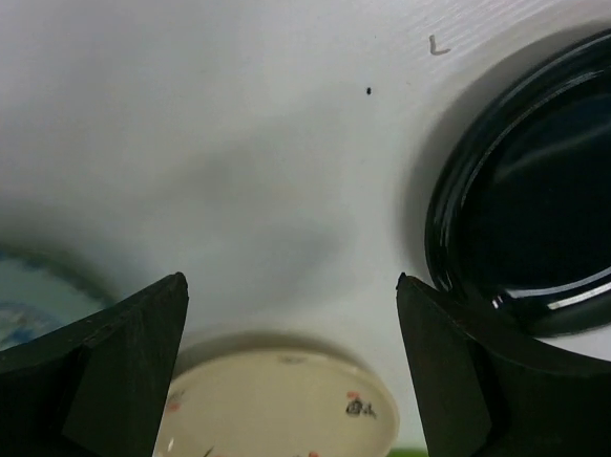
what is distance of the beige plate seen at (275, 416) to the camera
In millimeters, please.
Approximately 259 mm.
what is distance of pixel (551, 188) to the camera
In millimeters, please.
Approximately 180 mm.
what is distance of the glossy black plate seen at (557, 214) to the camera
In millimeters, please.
Approximately 187 mm.
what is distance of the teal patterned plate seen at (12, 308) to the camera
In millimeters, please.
Approximately 201 mm.
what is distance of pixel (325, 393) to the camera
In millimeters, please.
Approximately 249 mm.
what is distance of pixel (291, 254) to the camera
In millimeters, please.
Approximately 197 mm.
